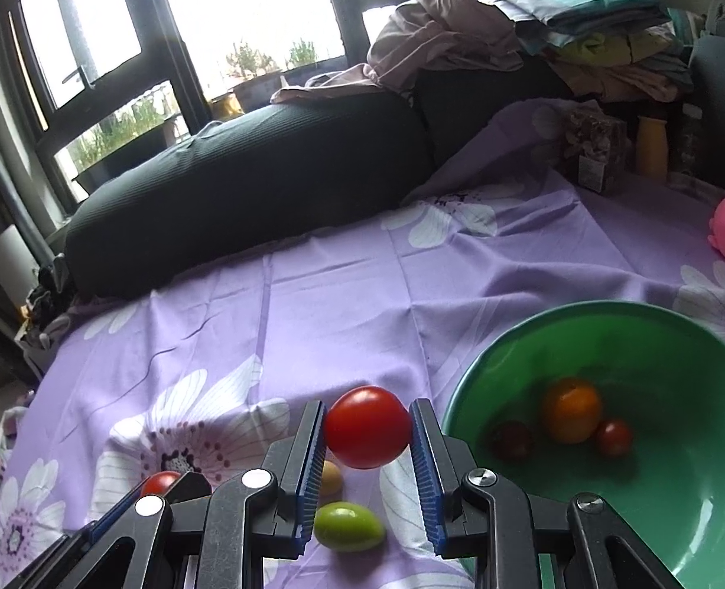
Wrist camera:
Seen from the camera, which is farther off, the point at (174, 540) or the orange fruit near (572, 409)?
The orange fruit near (572, 409)
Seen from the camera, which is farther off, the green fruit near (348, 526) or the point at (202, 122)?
The point at (202, 122)
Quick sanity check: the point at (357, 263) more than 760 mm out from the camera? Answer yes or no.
No
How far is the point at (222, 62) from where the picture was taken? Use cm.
104 cm
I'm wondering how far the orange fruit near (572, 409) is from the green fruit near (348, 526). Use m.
0.15 m
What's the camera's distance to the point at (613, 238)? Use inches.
14 in
